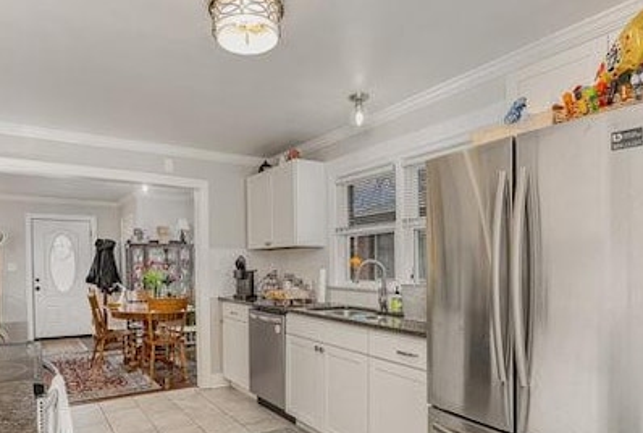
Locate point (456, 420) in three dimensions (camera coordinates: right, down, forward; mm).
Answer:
(530, 814, 1765)

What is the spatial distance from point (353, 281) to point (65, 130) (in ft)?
9.03

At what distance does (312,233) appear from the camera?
4.07 metres

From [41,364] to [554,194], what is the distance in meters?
1.96

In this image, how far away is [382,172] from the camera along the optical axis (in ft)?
12.1

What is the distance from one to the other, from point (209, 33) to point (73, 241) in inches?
262

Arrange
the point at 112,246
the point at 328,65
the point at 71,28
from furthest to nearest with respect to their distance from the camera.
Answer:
the point at 112,246
the point at 328,65
the point at 71,28

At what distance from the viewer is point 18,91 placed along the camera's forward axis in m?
2.99

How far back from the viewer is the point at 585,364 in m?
1.41

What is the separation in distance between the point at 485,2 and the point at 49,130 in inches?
134

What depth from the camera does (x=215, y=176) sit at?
4.67 metres

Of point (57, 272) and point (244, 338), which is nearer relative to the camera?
point (244, 338)

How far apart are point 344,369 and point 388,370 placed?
16.9 inches

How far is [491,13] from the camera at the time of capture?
2281mm

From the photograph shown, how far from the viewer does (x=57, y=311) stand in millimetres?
7343

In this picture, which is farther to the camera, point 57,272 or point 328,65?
point 57,272

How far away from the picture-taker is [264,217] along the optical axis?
4.42 meters

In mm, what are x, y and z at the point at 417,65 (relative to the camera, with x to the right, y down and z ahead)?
(559, -881, 2824)

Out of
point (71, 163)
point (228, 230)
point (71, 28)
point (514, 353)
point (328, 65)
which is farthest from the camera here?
point (228, 230)

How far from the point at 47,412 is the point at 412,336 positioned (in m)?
1.67

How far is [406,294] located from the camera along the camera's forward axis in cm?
295

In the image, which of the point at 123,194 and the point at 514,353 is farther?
the point at 123,194

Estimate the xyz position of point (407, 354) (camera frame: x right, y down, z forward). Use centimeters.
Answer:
(45, 74, 237)
